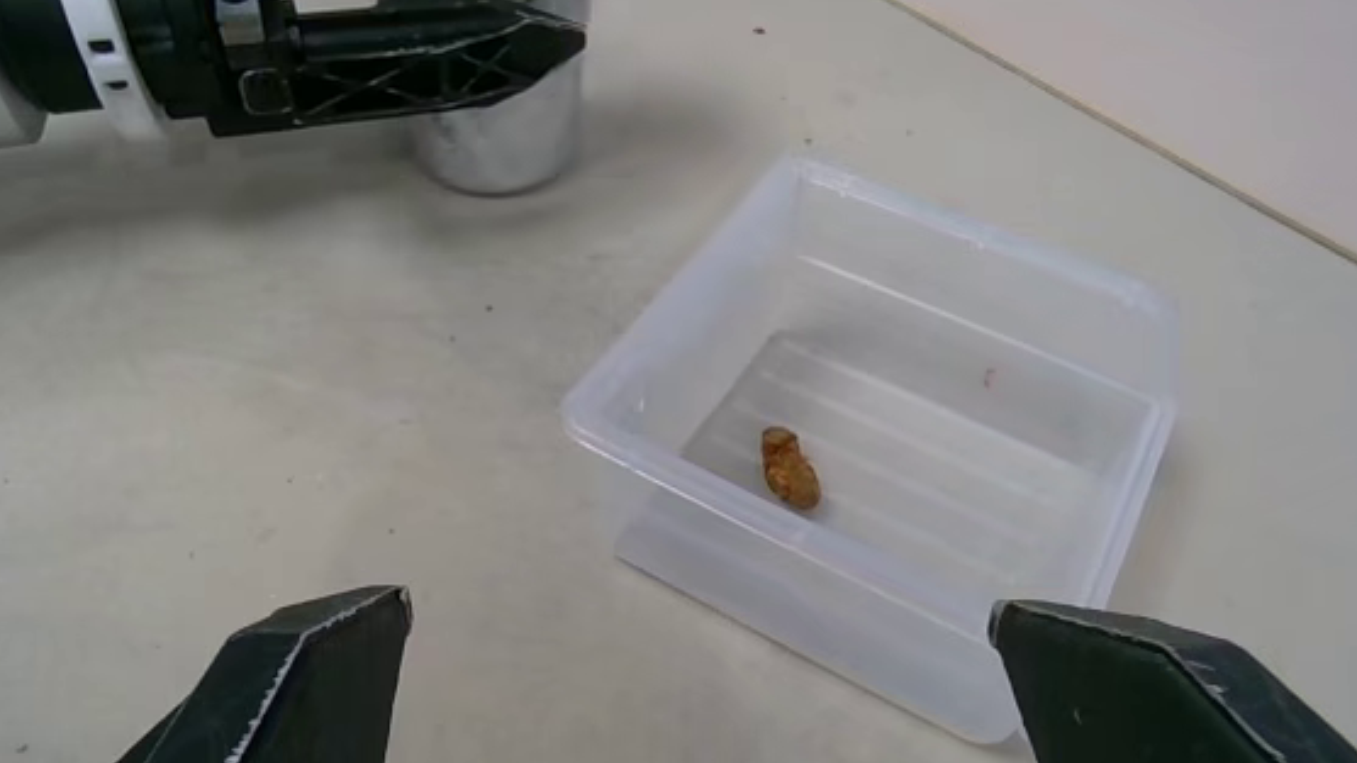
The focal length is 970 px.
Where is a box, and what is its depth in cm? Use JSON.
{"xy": [970, 381], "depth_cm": 25.7}
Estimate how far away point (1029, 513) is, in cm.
23.5
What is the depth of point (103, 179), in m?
0.282
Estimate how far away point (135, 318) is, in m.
0.250
